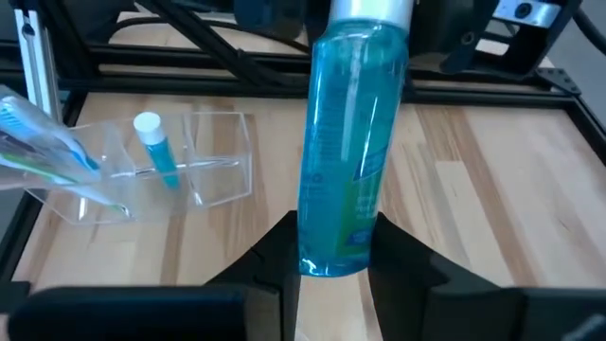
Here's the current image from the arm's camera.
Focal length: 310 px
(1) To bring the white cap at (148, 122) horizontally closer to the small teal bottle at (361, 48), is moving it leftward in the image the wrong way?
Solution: yes
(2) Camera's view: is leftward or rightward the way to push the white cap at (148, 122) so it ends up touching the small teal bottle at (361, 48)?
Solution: rightward
